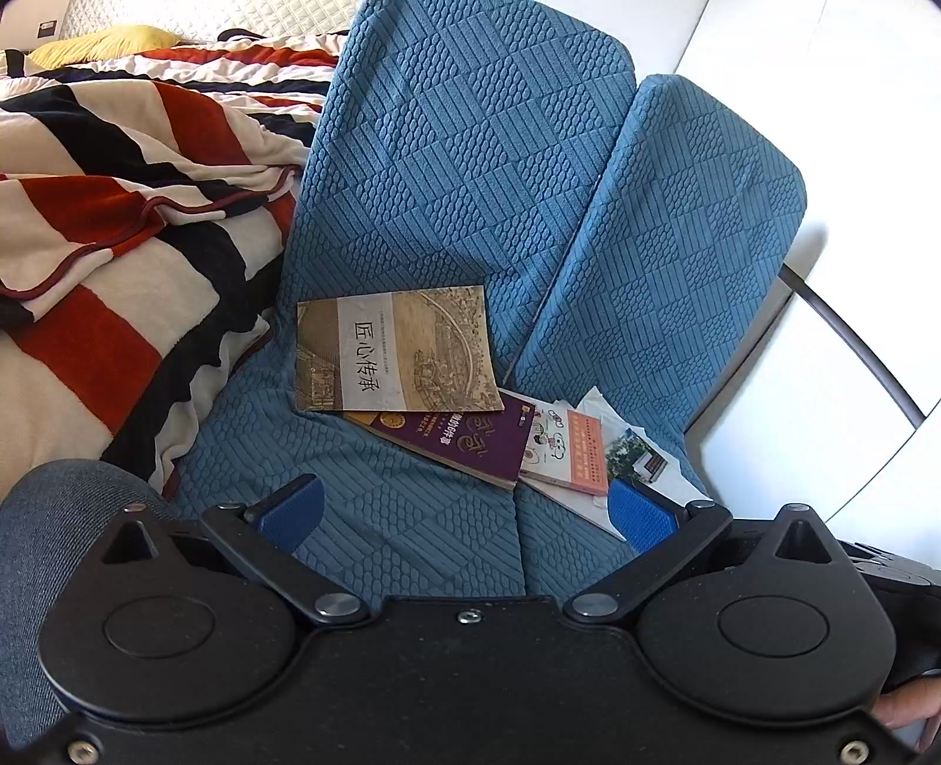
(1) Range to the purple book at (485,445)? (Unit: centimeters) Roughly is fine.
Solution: It's roughly 55 cm from the lens.
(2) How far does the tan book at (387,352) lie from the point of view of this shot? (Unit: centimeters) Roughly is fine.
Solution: It's about 59 cm away.
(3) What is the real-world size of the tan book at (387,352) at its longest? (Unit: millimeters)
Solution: Best guess, 263 mm.
